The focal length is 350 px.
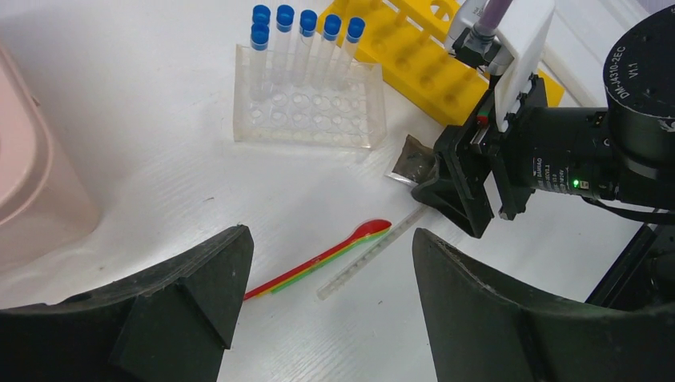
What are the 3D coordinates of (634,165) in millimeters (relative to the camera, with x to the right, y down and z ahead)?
(143, -12, 163)

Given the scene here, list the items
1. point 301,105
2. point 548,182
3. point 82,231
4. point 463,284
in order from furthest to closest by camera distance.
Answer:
point 301,105, point 82,231, point 548,182, point 463,284

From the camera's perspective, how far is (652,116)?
0.132 meters

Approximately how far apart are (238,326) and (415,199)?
19.1 cm

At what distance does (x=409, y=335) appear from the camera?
29.9 centimetres

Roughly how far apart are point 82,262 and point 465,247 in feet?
1.062

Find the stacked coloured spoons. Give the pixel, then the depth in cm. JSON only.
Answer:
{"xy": [334, 251], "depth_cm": 30.0}

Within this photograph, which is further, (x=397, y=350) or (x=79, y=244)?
(x=397, y=350)

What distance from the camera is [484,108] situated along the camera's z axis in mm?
222

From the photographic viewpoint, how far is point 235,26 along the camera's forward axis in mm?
339

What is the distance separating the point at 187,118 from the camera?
30.2 centimetres

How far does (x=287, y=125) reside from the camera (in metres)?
0.322

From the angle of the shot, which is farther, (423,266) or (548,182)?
(548,182)

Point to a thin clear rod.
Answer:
[375,249]

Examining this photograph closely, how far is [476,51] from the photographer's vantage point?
19.2 centimetres

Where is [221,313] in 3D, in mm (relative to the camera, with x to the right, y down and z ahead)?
(-38, 40, 114)

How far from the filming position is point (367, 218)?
1.048 feet

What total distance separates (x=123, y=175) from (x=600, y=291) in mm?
474

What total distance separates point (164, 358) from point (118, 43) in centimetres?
31.9
